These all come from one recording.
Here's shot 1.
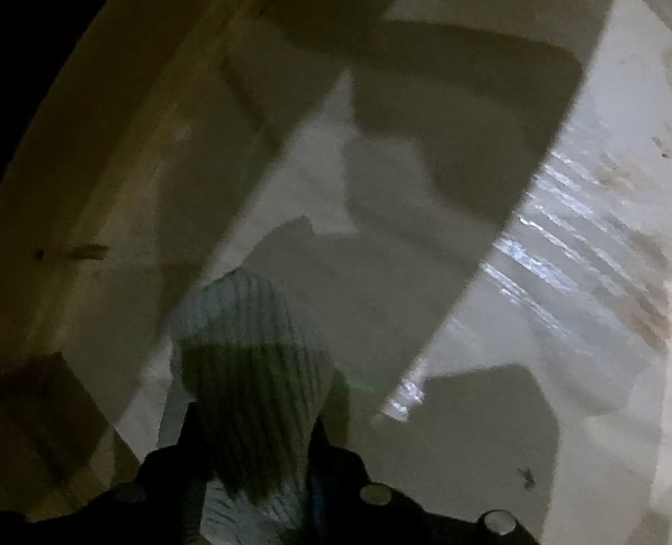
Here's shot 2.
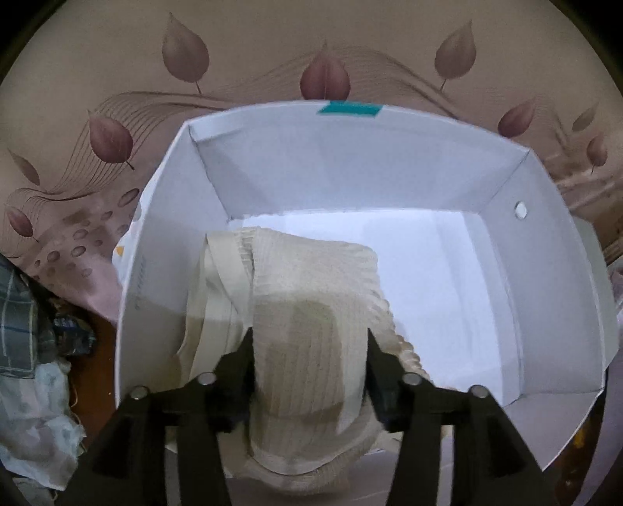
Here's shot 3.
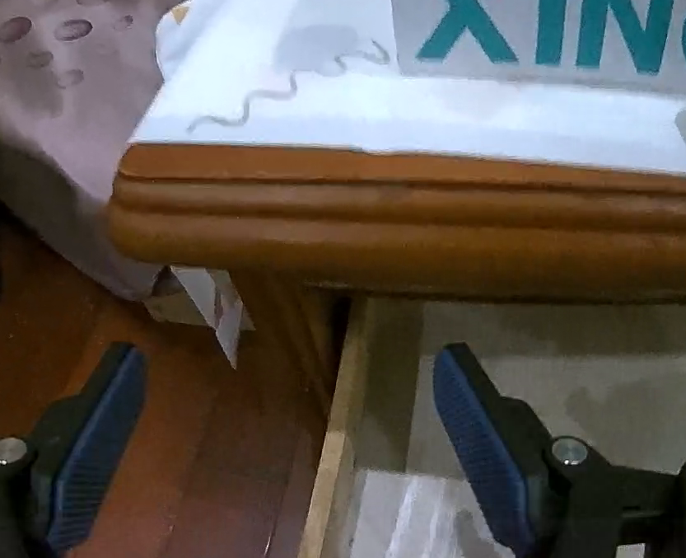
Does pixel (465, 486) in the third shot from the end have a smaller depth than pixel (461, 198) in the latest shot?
Yep.
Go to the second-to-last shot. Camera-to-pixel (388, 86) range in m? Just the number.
0.224
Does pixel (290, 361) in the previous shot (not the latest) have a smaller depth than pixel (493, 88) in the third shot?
Yep.
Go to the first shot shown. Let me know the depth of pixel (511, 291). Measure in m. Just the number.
0.105
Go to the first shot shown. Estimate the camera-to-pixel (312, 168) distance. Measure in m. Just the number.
0.129
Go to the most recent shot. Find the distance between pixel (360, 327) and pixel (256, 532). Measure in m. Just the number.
0.372
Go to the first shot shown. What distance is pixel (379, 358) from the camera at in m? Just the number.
0.114
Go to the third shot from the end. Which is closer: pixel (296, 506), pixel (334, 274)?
pixel (296, 506)
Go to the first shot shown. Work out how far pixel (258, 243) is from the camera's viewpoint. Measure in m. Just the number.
0.131
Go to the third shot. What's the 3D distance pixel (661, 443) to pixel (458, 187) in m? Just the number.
0.273
